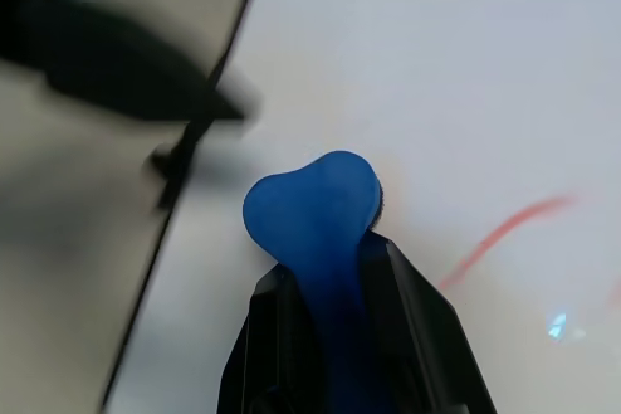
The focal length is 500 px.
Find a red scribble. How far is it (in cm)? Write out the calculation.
Pixel: (546, 208)
Edges: (445, 277), (561, 196)
Span in the image = √((561 − 445)² + (277 − 196)²) = 141 px
Actual span ≈ 3.8 cm
Distance = focal length × actual span / span in the image = 500 × 3.8 / 141 = 13.5 cm
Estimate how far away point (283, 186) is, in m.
0.127
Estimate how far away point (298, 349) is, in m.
0.100
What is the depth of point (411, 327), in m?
0.089
